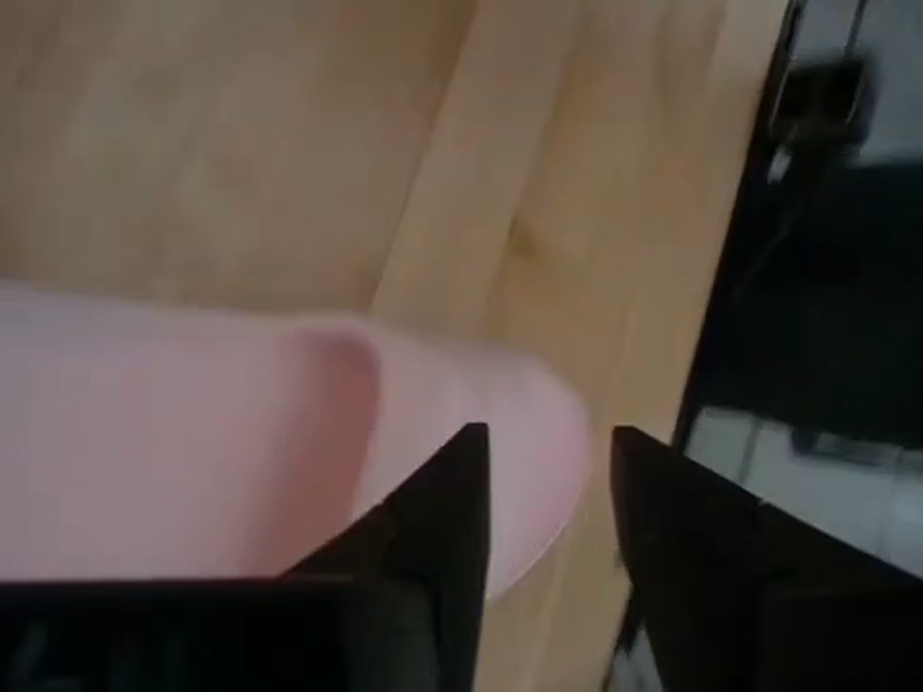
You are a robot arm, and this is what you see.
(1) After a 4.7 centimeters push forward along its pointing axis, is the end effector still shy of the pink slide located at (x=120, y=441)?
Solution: No.
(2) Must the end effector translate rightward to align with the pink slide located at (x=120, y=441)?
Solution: No.
